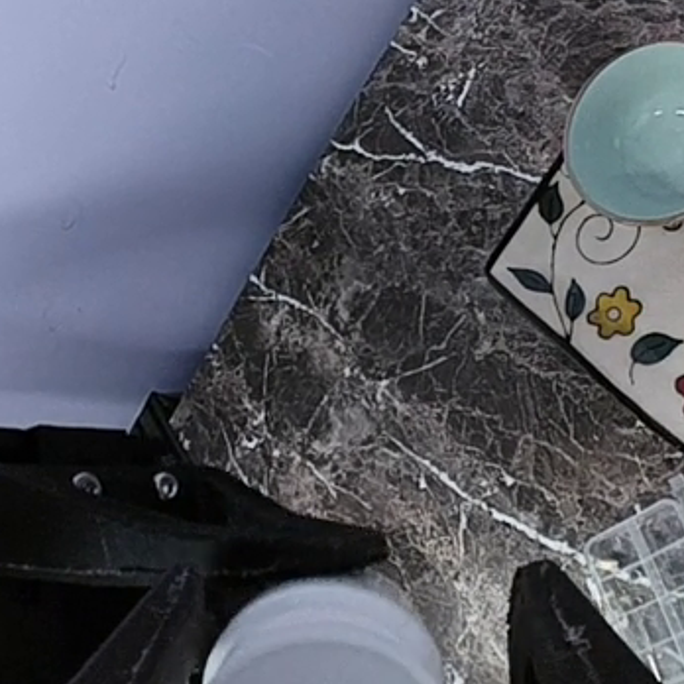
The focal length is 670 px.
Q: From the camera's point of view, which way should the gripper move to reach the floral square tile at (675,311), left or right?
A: right
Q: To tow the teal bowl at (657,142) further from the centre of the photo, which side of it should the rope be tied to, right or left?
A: right
